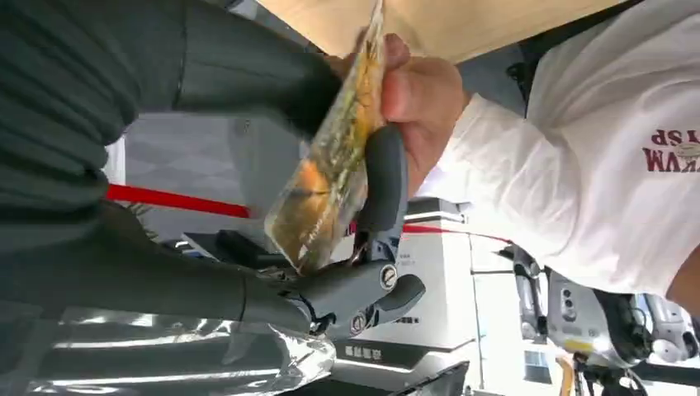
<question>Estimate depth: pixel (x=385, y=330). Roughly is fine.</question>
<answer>6.3m</answer>
